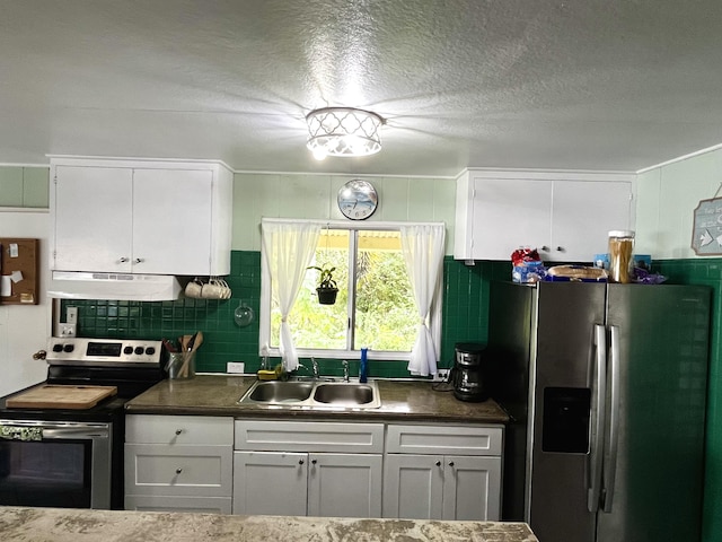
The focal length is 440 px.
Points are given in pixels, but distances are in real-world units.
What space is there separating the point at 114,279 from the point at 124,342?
49cm

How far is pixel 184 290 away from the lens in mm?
2896

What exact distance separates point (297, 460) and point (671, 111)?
2322mm

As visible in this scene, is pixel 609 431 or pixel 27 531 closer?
pixel 27 531

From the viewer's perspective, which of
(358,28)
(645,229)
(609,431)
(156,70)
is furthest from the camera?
(645,229)

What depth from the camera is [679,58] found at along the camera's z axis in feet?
4.02

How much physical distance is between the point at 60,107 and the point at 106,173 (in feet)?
2.96

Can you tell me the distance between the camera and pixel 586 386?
2064mm

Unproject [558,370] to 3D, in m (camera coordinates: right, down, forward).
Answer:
(0.93, 0.47, 2.07)

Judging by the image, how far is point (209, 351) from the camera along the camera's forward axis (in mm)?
3014

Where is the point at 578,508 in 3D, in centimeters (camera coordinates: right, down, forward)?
(103, 112, 209)

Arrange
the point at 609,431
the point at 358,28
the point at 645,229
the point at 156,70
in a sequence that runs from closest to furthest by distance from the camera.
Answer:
the point at 358,28, the point at 156,70, the point at 609,431, the point at 645,229

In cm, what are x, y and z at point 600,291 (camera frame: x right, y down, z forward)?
(111, 10, 205)

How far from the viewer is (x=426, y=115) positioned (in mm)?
1748

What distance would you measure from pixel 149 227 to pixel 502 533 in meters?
2.37

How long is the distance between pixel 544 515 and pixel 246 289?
2.16 metres

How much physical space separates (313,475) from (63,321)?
6.38 ft

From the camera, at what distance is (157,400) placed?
2.46 metres

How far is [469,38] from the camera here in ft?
3.77

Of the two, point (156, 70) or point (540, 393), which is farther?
point (540, 393)

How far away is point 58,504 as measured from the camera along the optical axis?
87.7 inches

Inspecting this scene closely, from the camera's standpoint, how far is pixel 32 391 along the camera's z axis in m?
2.51
